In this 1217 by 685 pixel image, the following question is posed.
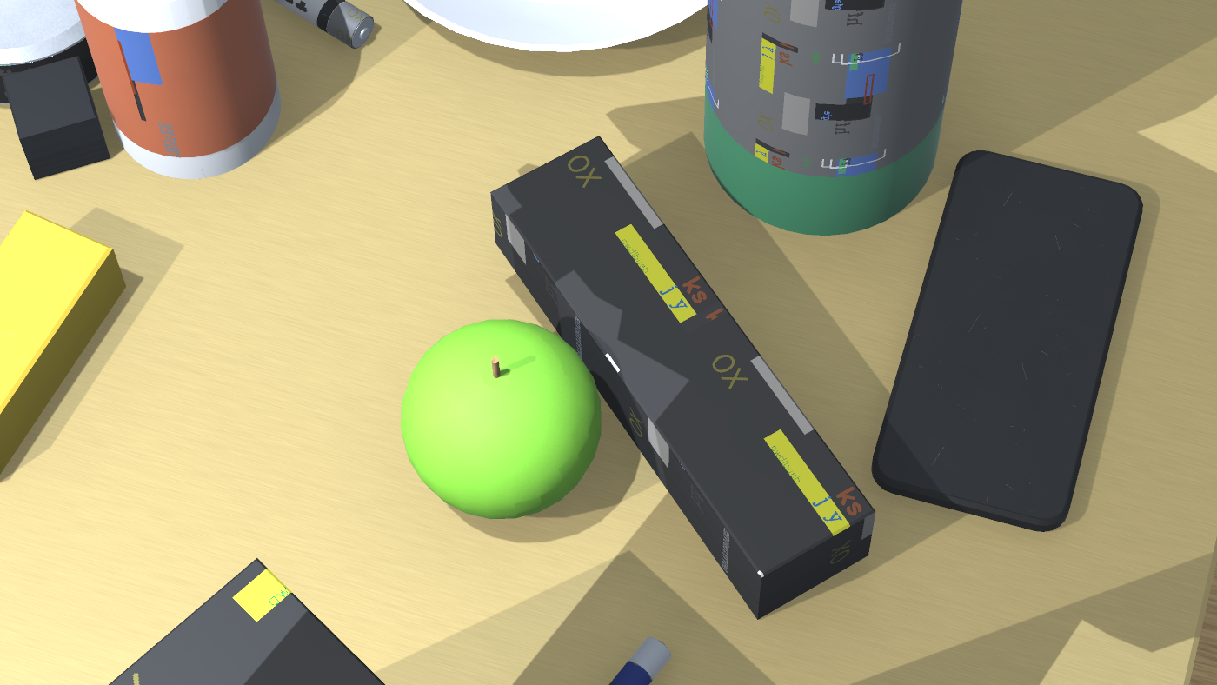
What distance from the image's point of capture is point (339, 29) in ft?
3.342

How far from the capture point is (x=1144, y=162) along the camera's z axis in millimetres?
997

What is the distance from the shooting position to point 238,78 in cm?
96.1

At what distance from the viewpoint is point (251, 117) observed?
3.234 ft

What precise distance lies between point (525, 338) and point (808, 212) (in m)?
0.133

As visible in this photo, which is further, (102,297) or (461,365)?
(102,297)

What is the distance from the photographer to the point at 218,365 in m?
0.961

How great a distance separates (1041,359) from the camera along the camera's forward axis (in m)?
0.948

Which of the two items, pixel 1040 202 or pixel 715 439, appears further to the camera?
pixel 1040 202

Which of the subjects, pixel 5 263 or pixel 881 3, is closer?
pixel 881 3

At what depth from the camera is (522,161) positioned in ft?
3.286

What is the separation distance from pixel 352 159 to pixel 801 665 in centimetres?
26.1

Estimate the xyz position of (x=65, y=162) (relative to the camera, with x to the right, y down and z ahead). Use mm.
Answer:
(-203, -67, 997)

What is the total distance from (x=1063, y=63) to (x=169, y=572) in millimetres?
387

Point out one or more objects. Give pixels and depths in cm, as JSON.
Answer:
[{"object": "block", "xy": [56, 117], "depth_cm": 97.9}]

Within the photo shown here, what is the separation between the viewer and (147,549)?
3.039 feet

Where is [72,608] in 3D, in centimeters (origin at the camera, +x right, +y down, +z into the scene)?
(-18.4, 9.1, 91.6)

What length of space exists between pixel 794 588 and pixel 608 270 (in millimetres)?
129
